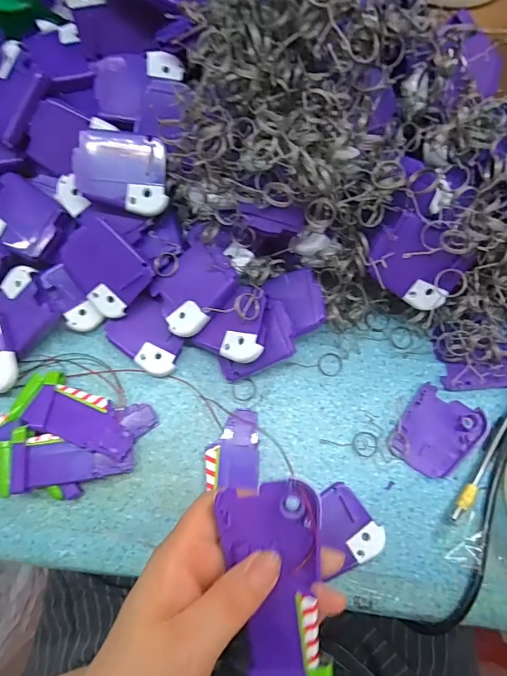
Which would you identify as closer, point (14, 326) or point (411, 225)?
point (411, 225)

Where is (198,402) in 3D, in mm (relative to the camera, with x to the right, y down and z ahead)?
(-42, 49, 316)

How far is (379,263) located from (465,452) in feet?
0.49

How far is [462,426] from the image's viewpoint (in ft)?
1.01

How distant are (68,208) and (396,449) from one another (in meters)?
0.29

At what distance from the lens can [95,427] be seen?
0.29 metres

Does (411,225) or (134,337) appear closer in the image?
(411,225)

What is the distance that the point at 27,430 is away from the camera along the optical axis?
285 millimetres

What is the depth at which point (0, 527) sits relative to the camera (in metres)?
0.29

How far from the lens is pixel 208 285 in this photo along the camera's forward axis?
11.84 inches

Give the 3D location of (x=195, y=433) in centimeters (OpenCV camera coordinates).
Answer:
(-4.4, 7.2, 31.0)

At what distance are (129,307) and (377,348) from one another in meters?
0.19

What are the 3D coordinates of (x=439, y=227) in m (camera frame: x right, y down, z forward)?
(0.115, -0.068, 0.270)

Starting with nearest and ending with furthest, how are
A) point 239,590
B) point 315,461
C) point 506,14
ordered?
point 239,590 → point 315,461 → point 506,14

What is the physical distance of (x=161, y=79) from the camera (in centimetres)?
31.0

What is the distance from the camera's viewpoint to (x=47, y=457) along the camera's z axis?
28.6 centimetres

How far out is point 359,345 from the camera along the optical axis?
0.33 meters

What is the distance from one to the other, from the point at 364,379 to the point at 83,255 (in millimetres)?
228

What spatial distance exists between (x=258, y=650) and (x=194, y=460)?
0.12m

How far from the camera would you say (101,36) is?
1.005 ft

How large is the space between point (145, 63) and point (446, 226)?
23.7cm

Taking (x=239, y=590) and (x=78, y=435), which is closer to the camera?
(x=239, y=590)

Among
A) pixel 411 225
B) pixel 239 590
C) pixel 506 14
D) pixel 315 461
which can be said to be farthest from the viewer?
pixel 506 14
